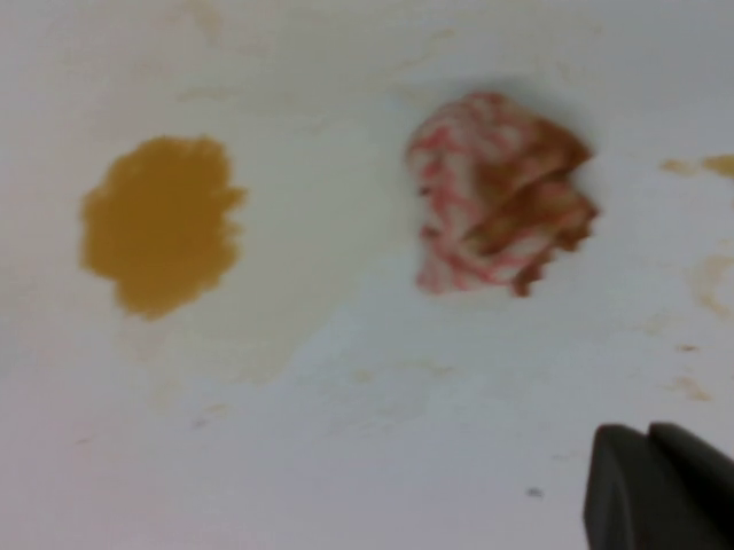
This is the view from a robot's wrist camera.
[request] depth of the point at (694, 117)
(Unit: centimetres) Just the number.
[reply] 38.0
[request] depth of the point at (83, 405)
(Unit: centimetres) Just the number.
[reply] 45.6
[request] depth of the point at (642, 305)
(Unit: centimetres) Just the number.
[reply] 36.5
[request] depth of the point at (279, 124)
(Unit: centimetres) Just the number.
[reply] 45.8
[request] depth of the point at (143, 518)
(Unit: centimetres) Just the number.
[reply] 42.6
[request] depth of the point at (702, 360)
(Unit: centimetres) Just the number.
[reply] 35.1
